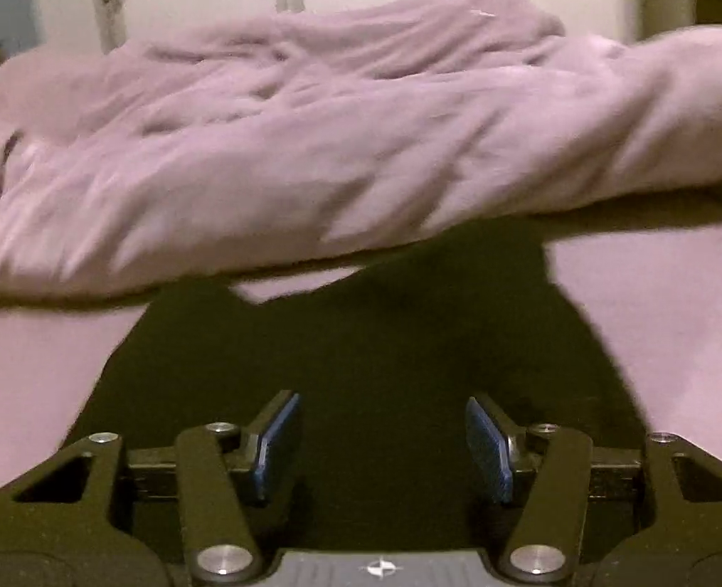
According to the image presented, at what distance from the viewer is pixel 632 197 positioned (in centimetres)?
46.9

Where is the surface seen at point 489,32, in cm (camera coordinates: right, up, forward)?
(21.3, 43.6, 78.9)

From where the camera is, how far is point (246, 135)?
43.9 cm

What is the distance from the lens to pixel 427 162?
418mm

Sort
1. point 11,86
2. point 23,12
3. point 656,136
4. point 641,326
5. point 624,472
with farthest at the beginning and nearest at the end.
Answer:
point 23,12
point 11,86
point 656,136
point 641,326
point 624,472

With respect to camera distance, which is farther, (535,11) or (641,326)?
(535,11)

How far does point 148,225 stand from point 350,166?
0.18 metres

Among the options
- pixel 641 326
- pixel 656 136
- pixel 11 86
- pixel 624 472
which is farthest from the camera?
pixel 11 86

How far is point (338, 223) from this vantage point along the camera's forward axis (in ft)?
1.40

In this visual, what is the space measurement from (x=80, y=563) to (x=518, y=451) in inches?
2.92

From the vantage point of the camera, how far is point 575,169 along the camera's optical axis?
40.4 centimetres

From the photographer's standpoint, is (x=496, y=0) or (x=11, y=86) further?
(x=11, y=86)

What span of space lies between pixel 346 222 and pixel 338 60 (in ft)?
1.89

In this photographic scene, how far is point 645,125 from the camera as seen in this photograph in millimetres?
384

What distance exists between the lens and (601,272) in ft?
1.24

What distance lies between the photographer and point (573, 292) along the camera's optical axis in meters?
0.36

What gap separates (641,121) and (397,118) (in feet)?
0.70

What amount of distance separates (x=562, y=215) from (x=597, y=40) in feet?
1.52

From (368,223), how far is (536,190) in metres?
0.14

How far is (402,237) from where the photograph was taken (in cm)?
43.6

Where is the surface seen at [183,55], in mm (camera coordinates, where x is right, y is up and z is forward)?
(-374, 493, 979)

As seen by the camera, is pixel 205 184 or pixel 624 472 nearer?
pixel 624 472

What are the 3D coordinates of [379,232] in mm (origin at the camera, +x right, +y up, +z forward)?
(15, 50, 428)
